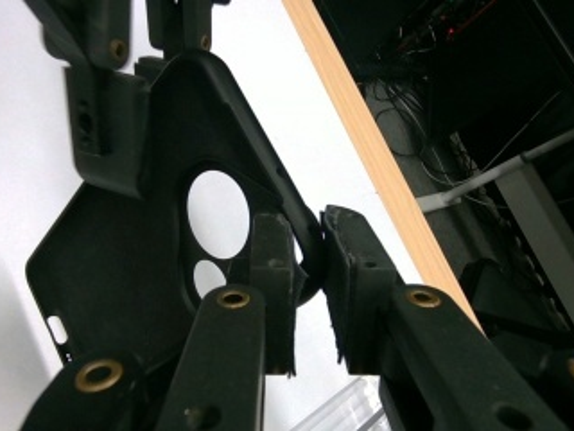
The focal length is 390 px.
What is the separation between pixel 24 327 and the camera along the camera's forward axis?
0.21m

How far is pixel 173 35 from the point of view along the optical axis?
0.451 feet

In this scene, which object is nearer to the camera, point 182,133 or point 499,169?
point 182,133

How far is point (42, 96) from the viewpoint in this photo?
0.27 meters

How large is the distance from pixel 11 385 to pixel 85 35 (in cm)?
19.4

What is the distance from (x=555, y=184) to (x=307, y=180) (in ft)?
5.11

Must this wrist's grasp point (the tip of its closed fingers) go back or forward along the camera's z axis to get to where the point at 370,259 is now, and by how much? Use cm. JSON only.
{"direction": "back", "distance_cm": 3.4}

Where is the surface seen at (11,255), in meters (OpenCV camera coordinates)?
(-0.162, 0.024, 0.222)

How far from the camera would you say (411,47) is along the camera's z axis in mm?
1849

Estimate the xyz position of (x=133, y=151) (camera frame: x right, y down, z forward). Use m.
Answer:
(-0.037, -0.016, 0.093)

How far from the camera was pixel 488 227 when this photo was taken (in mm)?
1922

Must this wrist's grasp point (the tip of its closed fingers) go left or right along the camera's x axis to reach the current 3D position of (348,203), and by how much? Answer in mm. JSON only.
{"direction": "right", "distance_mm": 59}

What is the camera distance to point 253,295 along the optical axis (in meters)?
0.07

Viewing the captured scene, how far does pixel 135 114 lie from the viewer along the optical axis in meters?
0.09

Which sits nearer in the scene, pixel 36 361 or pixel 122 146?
pixel 122 146

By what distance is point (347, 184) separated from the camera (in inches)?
16.59

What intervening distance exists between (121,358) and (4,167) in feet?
0.80

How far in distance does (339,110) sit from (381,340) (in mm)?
463

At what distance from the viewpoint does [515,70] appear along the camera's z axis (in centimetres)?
145.7

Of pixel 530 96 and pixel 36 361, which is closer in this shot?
pixel 36 361

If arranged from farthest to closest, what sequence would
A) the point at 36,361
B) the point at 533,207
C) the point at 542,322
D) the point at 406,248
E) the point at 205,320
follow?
the point at 533,207 → the point at 542,322 → the point at 406,248 → the point at 36,361 → the point at 205,320

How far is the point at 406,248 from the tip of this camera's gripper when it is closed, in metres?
0.38

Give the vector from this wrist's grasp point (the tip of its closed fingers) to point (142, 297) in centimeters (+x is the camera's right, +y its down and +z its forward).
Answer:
(-5.8, 2.3, 2.8)

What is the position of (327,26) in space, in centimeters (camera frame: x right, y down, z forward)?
(17.0, -80.8, 166.1)

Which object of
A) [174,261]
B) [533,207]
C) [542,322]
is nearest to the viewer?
[174,261]
